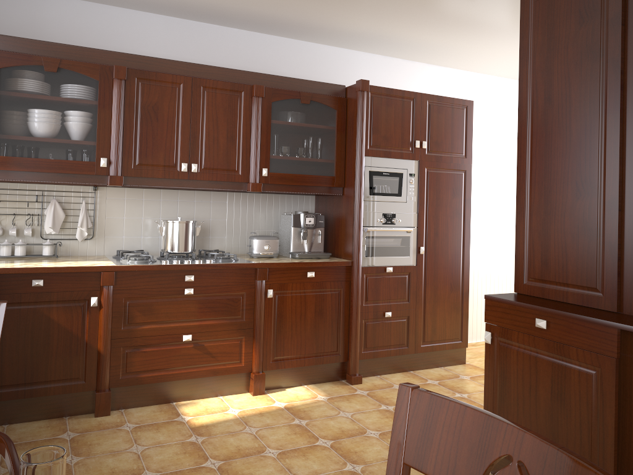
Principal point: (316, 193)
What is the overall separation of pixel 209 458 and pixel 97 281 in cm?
113

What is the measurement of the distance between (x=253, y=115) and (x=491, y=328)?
196 cm

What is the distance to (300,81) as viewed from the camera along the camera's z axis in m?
3.70

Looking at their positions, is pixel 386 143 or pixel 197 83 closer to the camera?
pixel 197 83

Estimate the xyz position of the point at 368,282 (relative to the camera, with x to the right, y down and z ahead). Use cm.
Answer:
(36, 61, 377)

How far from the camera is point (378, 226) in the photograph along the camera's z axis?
384cm

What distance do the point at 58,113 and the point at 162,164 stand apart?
24.4 inches

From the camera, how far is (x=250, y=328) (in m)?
3.38

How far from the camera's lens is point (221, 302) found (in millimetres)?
3299

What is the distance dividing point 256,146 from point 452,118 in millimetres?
1561

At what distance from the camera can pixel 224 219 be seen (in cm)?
391

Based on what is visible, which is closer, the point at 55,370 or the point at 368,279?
the point at 55,370

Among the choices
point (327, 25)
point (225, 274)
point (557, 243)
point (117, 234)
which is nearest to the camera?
point (557, 243)

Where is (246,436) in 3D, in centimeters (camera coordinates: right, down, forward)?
(-35, 122, 275)

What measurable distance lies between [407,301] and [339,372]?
699 mm

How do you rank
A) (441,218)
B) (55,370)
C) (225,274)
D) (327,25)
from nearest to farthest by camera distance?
(55,370)
(225,274)
(327,25)
(441,218)

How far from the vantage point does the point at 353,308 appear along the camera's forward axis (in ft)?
12.0

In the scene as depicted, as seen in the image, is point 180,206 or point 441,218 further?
point 441,218

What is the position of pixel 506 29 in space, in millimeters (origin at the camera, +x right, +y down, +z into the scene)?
(1322, -1143, 3801)

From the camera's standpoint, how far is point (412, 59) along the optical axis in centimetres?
462

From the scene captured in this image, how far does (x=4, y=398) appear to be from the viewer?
2780 millimetres

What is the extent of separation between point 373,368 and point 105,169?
2.21 m

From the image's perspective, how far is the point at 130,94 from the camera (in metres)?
3.18
